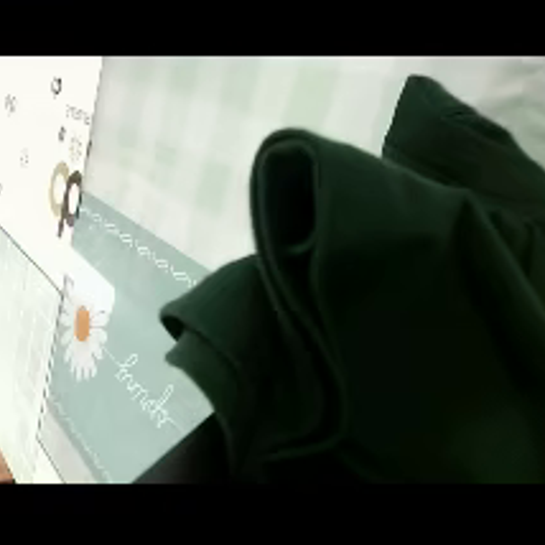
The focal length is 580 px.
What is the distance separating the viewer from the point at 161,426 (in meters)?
0.51

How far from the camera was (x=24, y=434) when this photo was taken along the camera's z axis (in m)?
0.79

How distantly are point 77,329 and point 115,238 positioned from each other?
0.449ft

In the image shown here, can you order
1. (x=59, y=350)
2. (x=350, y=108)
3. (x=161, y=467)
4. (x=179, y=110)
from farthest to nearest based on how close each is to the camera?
(x=59, y=350) > (x=179, y=110) > (x=350, y=108) > (x=161, y=467)

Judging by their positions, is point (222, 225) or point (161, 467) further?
point (222, 225)

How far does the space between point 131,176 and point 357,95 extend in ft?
0.93

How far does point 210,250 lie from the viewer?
457 millimetres

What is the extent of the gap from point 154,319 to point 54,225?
0.886 ft

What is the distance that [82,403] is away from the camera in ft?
2.09

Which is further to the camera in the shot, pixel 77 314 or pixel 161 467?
pixel 77 314

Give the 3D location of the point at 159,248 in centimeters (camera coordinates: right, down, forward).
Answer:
(-10.1, -2.2, 51.6)

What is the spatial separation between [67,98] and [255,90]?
1.180ft

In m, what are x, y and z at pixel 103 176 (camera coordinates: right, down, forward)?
(-0.178, -0.100, 0.609)

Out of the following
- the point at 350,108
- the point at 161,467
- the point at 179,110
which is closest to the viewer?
the point at 161,467

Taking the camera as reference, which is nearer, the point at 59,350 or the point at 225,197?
the point at 225,197

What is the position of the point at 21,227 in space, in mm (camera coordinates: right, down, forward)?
(-353, -63, 808)

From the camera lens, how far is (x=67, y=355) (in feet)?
2.21

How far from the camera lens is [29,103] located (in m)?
0.79

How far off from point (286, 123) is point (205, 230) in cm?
11.4

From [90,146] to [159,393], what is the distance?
0.29 meters

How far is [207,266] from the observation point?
0.46 m

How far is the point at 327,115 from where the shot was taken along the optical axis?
36.5cm

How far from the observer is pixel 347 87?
1.164ft
